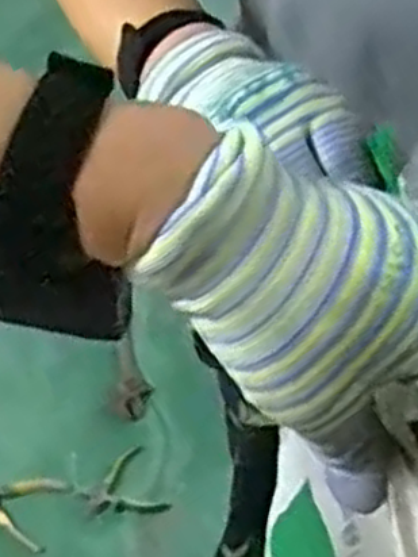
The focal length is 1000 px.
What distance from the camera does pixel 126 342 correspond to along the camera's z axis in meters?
1.65

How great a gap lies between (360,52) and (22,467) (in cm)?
116.1

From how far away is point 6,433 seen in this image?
5.225ft

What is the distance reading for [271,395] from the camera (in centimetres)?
32.4

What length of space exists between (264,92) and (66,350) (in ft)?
4.20

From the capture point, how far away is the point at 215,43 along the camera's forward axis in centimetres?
49.7

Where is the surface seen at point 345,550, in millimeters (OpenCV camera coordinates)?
(67, 133, 481)

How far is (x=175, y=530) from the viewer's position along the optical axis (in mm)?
1481

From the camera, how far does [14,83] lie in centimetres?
30.7

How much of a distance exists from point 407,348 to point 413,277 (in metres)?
0.02

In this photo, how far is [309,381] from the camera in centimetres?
32.1

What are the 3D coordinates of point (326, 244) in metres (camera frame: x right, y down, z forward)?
(0.037, -0.011, 0.316)

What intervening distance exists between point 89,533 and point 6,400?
277 mm

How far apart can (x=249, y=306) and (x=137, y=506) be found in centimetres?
124.7

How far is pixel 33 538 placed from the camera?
4.864ft

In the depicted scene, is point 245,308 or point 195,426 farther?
point 195,426

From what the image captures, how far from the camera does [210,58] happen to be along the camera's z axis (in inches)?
19.33

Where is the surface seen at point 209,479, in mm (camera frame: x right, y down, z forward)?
(0, 308, 1512)

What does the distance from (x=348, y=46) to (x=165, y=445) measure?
43.55 inches
